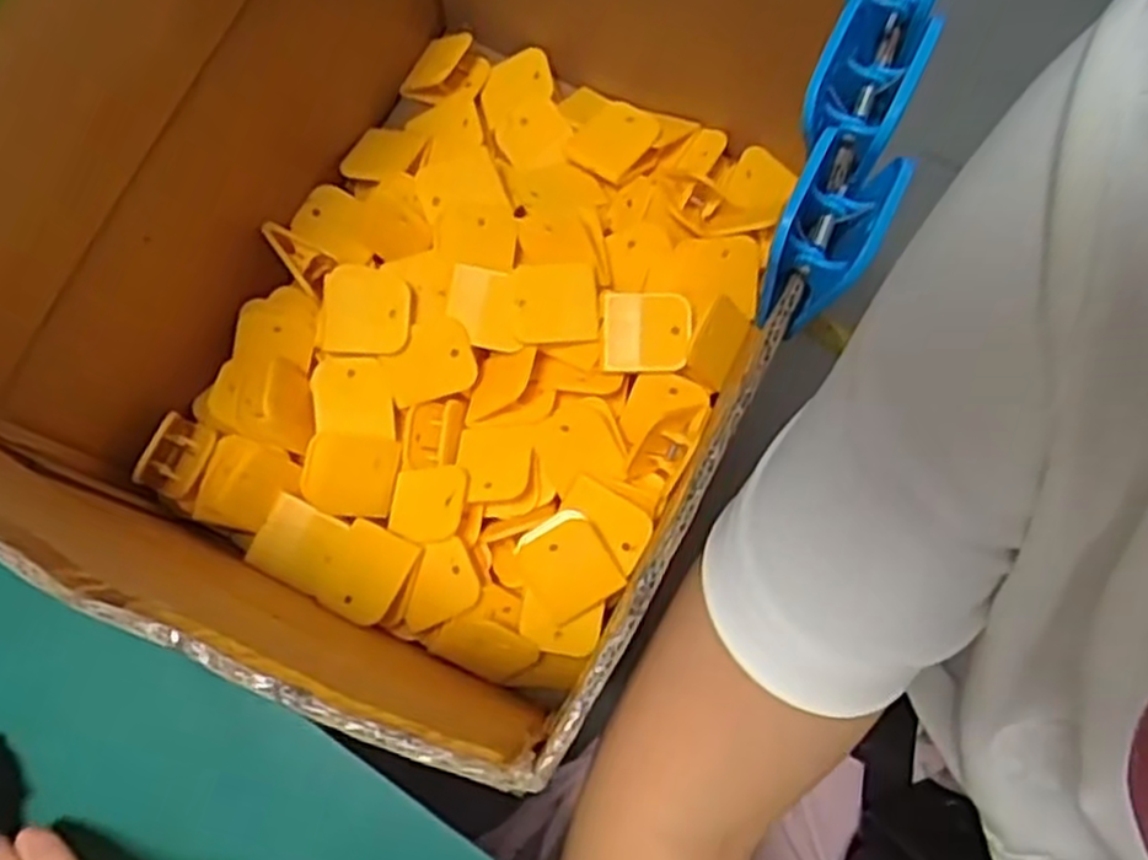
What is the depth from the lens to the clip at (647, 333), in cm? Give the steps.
Opposite edges: (601, 331), (692, 331)
Physical span across the line of sight ≈ 5.5 cm
Span in the image = 692 - 601 = 91 px
Focal length ≈ 970 px
Depth = focal length * physical span / span in the image = 970 * 5.5 / 91 = 58.6 cm
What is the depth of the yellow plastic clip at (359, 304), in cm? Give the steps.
Opposite edges: (320, 311), (411, 311)
Physical span across the line of sight ≈ 5.6 cm
Span in the image = 411 - 320 = 91 px
Depth = focal length * physical span / span in the image = 970 * 5.6 / 91 = 59.7 cm
